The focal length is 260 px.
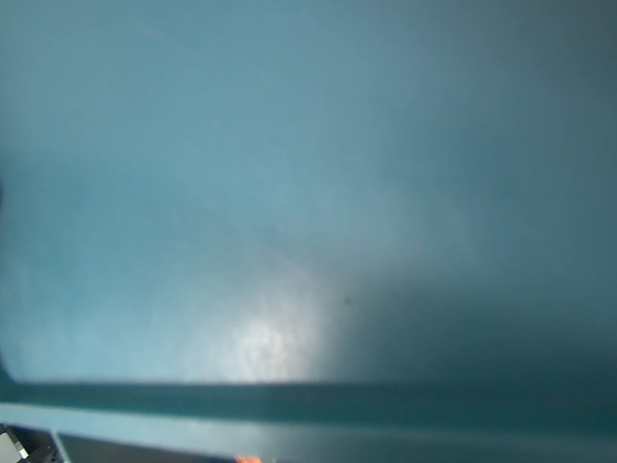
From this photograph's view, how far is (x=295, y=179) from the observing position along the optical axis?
0.03 meters

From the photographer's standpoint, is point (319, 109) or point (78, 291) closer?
point (319, 109)

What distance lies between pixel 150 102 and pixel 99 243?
0.080 ft

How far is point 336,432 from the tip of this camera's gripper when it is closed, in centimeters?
6.3

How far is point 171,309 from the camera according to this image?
4.5cm

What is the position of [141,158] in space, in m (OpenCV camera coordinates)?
(-0.024, -0.010, 0.040)

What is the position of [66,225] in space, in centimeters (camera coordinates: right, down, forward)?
(-4.2, -0.1, 4.8)

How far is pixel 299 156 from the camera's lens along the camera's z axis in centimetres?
3.2

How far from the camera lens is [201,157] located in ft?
0.12

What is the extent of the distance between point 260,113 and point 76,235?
3.9 cm

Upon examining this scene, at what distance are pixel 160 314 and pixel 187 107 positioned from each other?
31 millimetres

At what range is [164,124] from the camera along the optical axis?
0.123ft

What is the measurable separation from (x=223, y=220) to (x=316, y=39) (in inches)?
0.96

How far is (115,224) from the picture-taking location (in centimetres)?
4.4

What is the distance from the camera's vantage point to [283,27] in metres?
0.03

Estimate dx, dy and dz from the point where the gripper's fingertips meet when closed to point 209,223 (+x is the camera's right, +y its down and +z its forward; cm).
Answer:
(-2.1, -5.0, -5.7)

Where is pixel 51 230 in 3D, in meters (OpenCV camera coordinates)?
(-0.046, 0.000, 0.050)

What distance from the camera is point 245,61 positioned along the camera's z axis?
3.3 centimetres

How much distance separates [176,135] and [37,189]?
0.03 meters

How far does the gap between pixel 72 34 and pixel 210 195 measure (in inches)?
1.23

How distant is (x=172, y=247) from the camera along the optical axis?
0.136 feet
